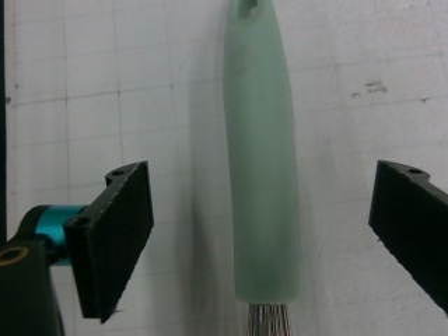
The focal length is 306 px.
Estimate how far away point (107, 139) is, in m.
0.130
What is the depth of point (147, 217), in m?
0.096
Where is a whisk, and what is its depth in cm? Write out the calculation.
Position in the image: (262, 161)
Edges: (230, 169), (296, 166)
Span in pixels = √((296 - 230)² + (169 - 166)²) = 66 px
Actual span ≈ 2.4 cm
Depth = focal length × actual span / span in pixels = 306 × 2.4 / 66 = 11.1 cm
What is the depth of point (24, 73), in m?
0.135
